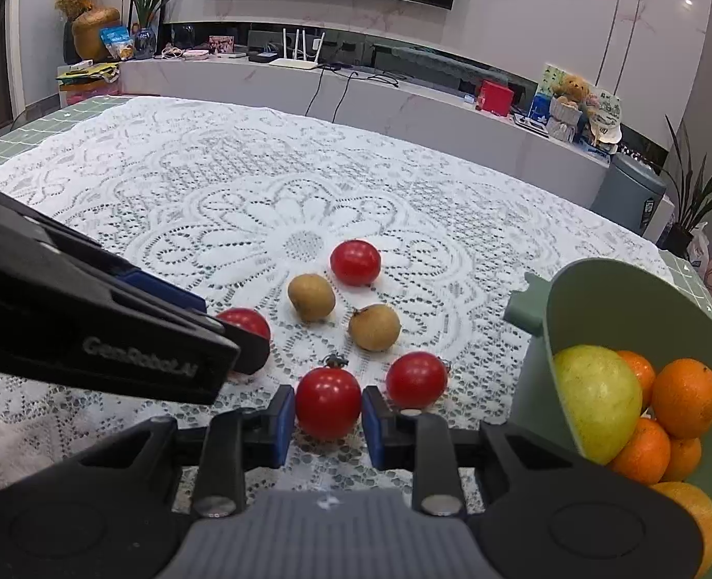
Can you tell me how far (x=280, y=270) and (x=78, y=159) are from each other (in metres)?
0.320

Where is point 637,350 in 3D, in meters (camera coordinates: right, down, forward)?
(0.184, 0.037, 0.200)

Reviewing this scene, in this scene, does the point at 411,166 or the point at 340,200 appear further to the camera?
the point at 411,166

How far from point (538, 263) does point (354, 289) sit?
0.189 m

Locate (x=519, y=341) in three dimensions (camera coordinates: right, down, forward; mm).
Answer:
(111, 34, 243)

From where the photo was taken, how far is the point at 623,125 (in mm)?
1363

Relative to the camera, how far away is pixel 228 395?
0.178m

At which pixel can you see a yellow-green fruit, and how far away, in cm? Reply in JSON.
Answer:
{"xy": [598, 405], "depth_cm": 14.0}

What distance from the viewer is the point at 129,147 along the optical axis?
1.256 ft

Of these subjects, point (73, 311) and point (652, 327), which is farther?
point (652, 327)

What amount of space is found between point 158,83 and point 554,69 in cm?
188.1

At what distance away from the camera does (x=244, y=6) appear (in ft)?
4.859

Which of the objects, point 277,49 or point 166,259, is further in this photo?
point 277,49

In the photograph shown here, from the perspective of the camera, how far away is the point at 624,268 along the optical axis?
187 mm

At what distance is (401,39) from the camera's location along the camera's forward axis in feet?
4.775

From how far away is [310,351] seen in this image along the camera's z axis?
20.8 centimetres

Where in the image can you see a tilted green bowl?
(552, 327)

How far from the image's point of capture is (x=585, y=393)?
0.145 metres

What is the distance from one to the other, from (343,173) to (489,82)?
1.367 m
